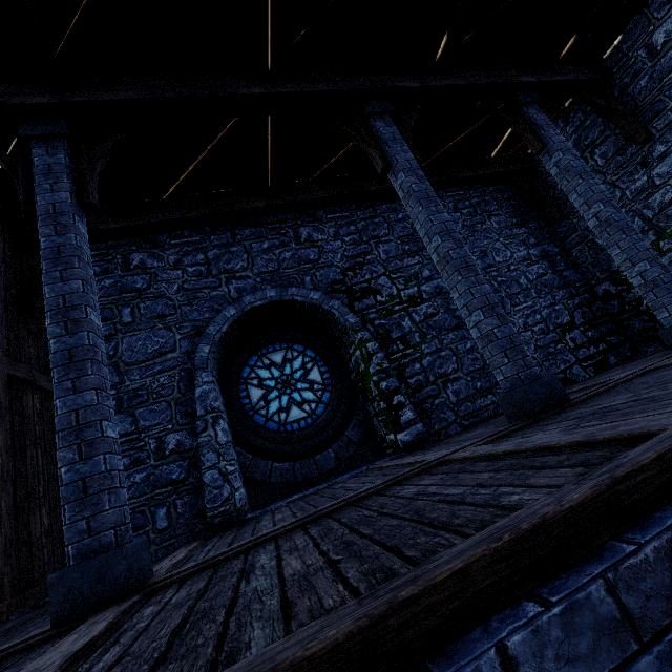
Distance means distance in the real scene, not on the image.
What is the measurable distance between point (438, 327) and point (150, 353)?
19.0 feet

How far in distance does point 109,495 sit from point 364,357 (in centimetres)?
461

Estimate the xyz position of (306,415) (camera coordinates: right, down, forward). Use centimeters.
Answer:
(-65, 171, 725)

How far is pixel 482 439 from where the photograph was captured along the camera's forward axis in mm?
3580

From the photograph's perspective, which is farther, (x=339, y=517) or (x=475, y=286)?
(x=475, y=286)

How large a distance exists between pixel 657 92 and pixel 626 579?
952 cm

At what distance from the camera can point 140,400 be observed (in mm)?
5719

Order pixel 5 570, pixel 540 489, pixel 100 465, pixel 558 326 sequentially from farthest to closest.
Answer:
pixel 558 326, pixel 5 570, pixel 100 465, pixel 540 489

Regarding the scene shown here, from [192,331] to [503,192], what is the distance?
9114 mm

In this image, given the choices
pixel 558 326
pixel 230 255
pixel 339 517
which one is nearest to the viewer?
pixel 339 517

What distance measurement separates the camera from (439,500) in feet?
6.37

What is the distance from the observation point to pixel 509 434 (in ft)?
11.4

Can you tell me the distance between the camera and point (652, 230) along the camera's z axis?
7180mm

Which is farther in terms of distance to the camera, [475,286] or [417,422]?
[417,422]

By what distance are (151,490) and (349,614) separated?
215 inches

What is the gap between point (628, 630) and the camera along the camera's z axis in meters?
0.90

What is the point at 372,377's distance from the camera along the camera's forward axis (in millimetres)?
6516

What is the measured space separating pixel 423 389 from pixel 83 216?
6.06 meters

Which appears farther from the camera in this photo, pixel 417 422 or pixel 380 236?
pixel 380 236

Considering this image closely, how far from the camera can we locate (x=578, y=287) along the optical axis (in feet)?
28.0

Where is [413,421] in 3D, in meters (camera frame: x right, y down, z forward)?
(1.42, 1.57, 6.18)

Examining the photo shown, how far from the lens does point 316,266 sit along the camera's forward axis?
746 cm

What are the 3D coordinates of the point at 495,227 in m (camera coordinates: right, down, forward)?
(4.25, -2.91, 8.98)
